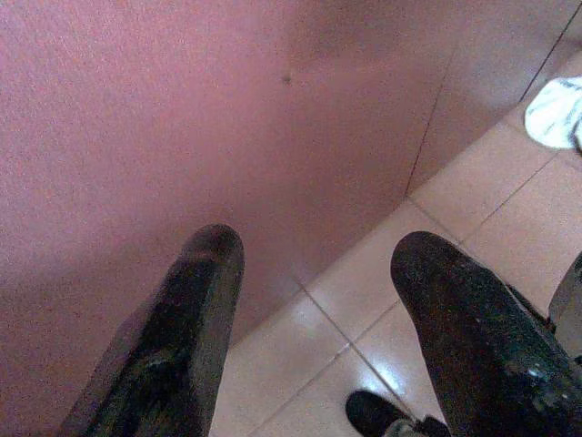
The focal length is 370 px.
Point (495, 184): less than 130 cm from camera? yes
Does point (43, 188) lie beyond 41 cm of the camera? no
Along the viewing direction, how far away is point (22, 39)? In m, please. 0.148 m
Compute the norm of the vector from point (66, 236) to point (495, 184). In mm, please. 814 mm
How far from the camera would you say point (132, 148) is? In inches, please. 8.6 in
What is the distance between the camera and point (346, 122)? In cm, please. 36.3 cm
